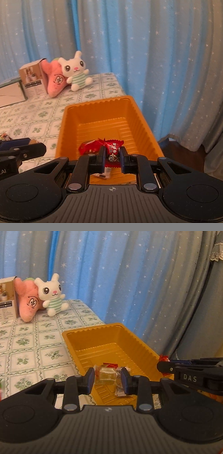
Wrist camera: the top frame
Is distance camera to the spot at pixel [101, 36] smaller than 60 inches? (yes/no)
Yes.
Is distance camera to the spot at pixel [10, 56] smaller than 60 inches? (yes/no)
Yes.
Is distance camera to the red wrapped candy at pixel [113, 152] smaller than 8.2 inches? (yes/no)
Yes.
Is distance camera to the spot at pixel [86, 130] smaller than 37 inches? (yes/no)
Yes.
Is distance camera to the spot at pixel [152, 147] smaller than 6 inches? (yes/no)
No.
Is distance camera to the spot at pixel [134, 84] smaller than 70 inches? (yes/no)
Yes.
